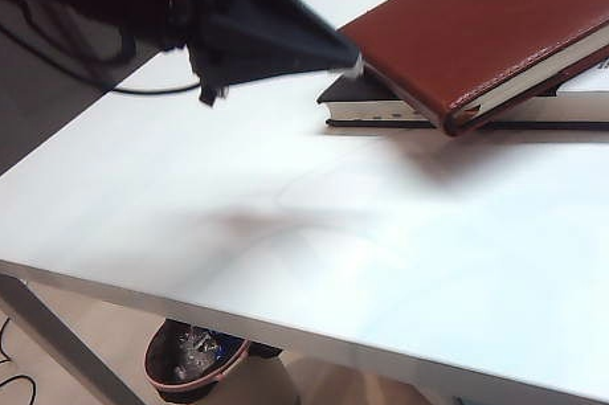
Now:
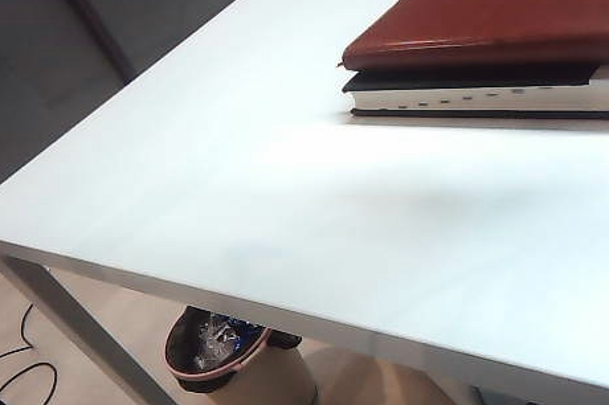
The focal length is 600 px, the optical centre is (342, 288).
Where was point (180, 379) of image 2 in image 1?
[160, 390]
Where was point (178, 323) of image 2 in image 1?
[157, 334]
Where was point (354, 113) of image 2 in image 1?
[329, 123]
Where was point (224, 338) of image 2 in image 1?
[205, 348]
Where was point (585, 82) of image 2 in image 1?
[554, 94]
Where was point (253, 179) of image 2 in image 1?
[231, 190]
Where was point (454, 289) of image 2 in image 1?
[430, 297]
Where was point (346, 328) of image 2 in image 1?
[324, 338]
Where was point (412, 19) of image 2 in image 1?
[387, 31]
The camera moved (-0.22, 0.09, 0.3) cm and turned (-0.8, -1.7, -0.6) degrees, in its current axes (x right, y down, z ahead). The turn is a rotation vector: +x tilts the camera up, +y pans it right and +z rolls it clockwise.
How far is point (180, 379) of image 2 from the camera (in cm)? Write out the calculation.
In image 1: (160, 390)
Lens distortion: small
Without the rotation = (160, 390) rotated by (0.8, 1.7, 0.6) degrees = (179, 379)
Parallax in x = 179 - 180 = -1 px, too small to triangulate
Depth by eye ≈ 114.7 cm
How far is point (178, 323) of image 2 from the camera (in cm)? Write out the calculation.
In image 1: (157, 334)
Lens distortion: small
Without the rotation = (157, 334) rotated by (0.8, 1.7, 0.6) degrees = (176, 323)
Parallax in x = 176 - 178 = -2 px, too small to triangulate
Depth by eye ≈ 126.2 cm
